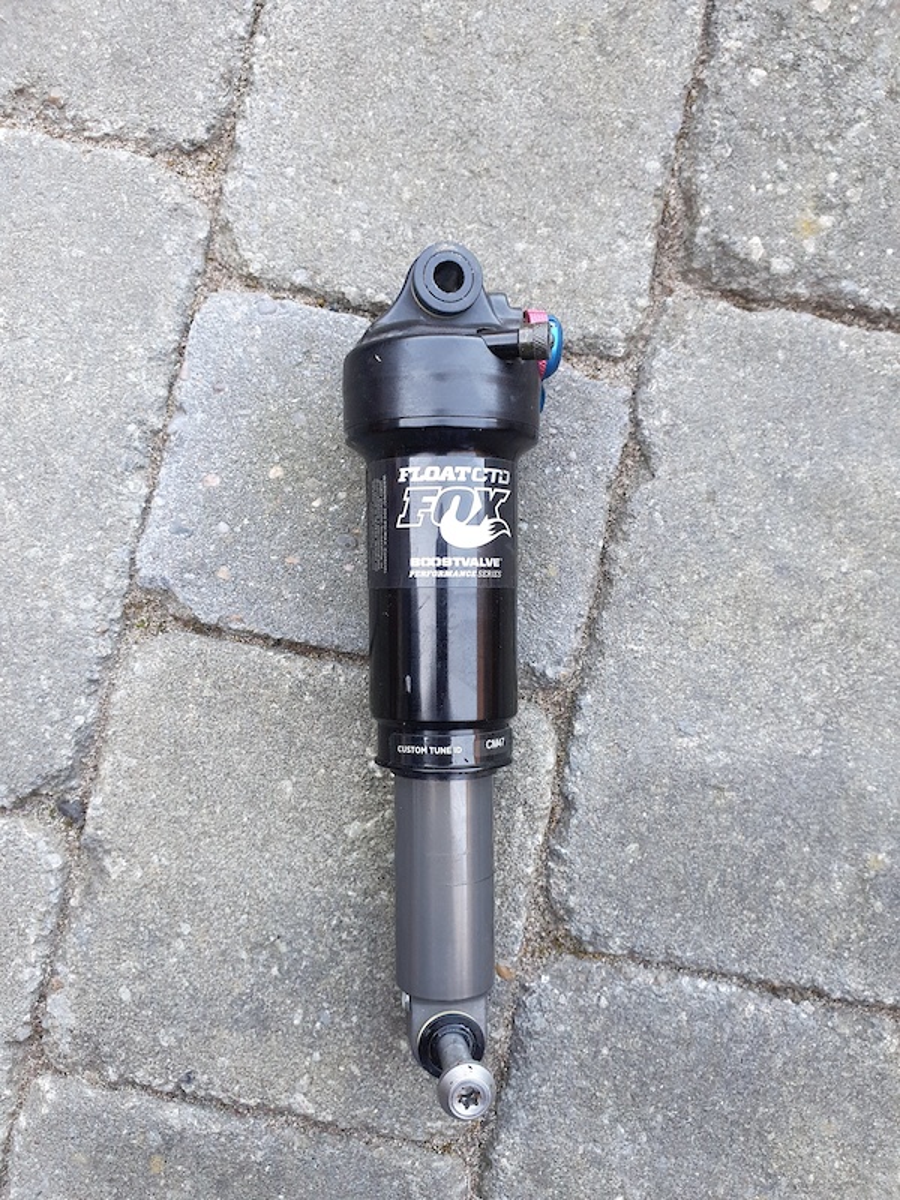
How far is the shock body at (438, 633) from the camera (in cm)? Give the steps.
Endpoints: (476, 258), (410, 1035)
Physical span ≈ 20.6 cm
Apparent span = √((476 − 410)² + (1035 − 258)²) = 780 px
Focal length ≈ 900 px
Distance = focal length × physical span ÷ apparent span = 900 × 20.6 ÷ 780 = 23.8 cm
